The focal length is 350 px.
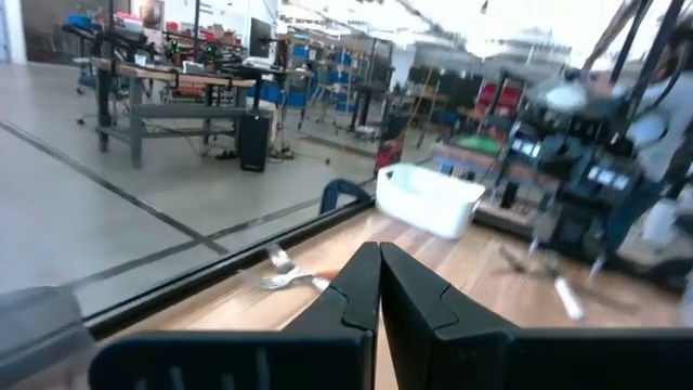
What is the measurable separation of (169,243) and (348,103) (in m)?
3.62

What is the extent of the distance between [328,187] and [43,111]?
497.4 cm

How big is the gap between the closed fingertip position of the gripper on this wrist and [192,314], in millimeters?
306

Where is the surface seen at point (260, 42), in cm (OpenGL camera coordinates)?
(-113.6, 199.4, -448.7)

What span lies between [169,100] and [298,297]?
13.698ft

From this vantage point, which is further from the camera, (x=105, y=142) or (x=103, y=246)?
(x=105, y=142)

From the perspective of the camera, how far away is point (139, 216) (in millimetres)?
2401

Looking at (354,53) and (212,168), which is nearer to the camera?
(212,168)

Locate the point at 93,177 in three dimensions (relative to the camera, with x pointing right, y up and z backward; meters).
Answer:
(-2.111, 0.174, -2.875)

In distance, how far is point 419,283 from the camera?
0.247 ft

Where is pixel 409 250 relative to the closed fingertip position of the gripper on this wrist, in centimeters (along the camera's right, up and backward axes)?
(9.0, -6.7, -46.8)

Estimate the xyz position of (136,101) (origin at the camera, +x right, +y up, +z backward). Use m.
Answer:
(-1.969, 0.900, -3.235)

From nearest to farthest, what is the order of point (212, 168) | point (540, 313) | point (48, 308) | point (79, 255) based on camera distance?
point (48, 308)
point (540, 313)
point (79, 255)
point (212, 168)

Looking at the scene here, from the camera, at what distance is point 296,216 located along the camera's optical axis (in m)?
2.90

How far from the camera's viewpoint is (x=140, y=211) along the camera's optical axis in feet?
8.11

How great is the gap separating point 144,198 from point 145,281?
114.0cm

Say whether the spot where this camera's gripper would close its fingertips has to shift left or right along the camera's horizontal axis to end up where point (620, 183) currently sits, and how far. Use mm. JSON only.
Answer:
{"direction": "right", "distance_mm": 370}

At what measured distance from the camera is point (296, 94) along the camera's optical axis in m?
5.34

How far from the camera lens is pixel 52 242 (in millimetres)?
1923

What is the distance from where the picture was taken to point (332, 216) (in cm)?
61.4

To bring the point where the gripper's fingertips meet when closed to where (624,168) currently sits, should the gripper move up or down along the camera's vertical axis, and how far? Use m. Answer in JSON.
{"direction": "up", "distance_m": 0.061}

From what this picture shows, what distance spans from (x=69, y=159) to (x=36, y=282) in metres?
2.00

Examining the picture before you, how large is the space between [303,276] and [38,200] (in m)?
2.76

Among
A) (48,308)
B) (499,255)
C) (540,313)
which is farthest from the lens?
(499,255)

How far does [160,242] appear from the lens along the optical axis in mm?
2136

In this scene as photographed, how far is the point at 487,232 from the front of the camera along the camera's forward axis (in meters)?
0.72

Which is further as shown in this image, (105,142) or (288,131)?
(288,131)
